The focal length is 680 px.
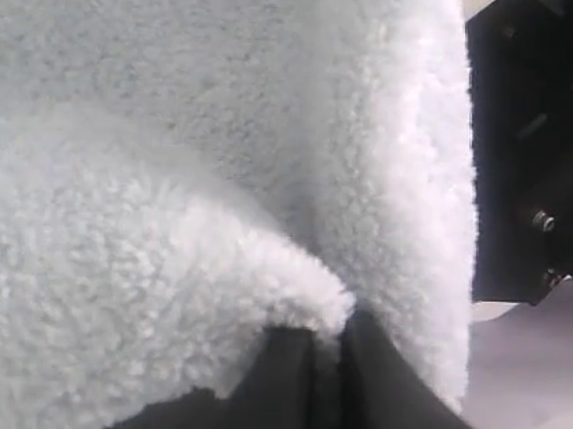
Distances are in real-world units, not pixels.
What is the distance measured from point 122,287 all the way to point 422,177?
57 millimetres

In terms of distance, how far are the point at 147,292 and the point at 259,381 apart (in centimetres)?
3.1

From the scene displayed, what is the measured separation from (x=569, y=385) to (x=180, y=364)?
15.5 cm

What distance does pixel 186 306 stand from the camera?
115mm

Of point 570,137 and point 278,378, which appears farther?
point 570,137

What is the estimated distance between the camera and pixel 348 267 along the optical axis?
123 millimetres

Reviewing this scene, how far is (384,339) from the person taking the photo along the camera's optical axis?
0.103 m

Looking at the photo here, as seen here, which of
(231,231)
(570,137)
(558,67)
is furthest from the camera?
(558,67)

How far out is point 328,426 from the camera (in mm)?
112

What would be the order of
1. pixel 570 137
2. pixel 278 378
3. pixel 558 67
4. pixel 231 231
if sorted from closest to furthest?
pixel 278 378, pixel 231 231, pixel 570 137, pixel 558 67

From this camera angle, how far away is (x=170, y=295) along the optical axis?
11.5 cm

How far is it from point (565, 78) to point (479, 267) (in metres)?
0.184

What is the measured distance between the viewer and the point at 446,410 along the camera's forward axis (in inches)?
3.26

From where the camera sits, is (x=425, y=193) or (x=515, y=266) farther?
(x=515, y=266)

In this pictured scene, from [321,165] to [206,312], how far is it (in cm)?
3.5

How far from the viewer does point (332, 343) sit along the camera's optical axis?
11.3cm

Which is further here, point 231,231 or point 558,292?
point 558,292

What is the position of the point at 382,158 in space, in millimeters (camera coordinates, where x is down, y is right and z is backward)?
(-10, 17, -121)

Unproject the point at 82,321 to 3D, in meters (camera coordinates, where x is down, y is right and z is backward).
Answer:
(0.017, -0.033, -0.114)

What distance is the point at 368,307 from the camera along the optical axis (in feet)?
0.403

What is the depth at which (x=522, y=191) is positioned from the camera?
9.22 inches

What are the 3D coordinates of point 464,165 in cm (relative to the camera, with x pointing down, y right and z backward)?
(-1.0, 3.6, -13.5)

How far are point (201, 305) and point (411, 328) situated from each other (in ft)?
0.123
